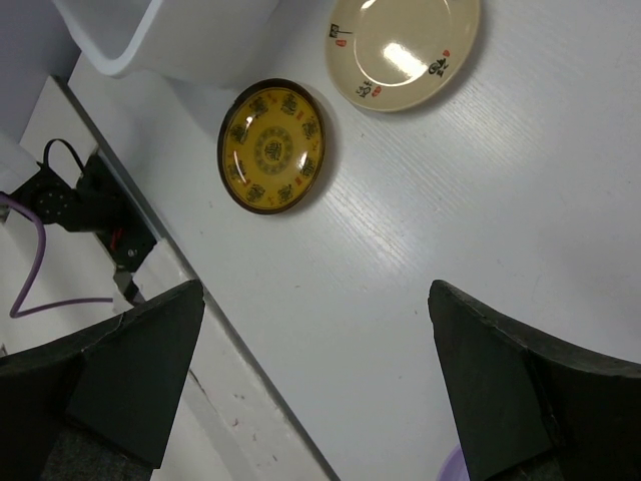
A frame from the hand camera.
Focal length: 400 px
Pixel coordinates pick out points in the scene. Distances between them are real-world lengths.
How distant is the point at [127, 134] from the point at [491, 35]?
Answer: Around 507 mm
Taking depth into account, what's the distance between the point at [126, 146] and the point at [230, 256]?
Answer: Around 260 mm
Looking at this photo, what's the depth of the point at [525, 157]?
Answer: Around 328 mm
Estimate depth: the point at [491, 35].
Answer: Around 339 mm
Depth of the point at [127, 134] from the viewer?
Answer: Around 586 mm
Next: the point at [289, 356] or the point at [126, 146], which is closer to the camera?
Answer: The point at [289, 356]
